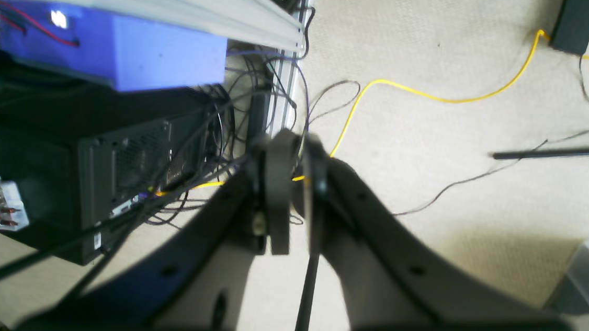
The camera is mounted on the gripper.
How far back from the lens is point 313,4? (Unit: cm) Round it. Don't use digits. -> sixty-nine centimetres
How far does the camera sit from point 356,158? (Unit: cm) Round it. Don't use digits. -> eighty-four centimetres
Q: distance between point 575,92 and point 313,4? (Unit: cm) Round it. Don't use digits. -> sixty-seven centimetres
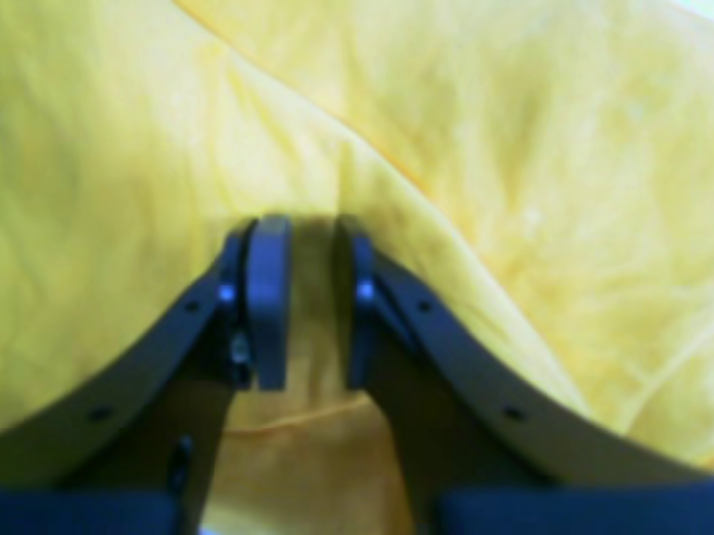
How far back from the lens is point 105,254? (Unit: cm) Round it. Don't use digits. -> fifteen centimetres
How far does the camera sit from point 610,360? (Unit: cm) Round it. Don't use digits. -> sixteen centimetres
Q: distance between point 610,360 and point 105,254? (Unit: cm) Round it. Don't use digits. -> nineteen centimetres
